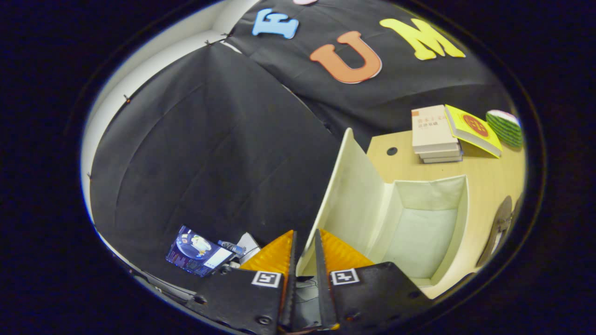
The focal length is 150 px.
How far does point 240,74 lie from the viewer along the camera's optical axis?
0.701 m

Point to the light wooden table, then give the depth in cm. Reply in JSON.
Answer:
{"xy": [400, 158], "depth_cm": 57.3}

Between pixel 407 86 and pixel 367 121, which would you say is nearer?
pixel 407 86

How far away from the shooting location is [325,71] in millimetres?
656

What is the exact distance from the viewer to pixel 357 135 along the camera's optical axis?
3.152ft

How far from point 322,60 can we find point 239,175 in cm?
88.1

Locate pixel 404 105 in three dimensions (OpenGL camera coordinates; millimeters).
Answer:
(514, 394, -575)

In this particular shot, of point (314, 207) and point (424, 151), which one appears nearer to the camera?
point (424, 151)

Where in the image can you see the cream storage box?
(458, 218)

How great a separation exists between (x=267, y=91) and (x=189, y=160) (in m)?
0.656

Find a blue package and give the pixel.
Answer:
(198, 251)

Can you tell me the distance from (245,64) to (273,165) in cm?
82.0

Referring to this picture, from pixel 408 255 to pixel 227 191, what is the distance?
909mm

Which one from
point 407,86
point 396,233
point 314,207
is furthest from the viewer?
point 314,207

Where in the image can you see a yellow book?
(472,130)

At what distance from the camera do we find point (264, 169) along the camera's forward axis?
0.885m

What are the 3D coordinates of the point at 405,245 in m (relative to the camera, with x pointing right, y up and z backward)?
(0.288, -0.235, -0.313)

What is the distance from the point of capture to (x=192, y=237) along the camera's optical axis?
0.511m

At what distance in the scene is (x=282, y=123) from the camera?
87.8 cm

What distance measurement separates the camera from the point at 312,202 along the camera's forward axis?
104.1 centimetres

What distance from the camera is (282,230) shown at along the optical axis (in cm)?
98.6
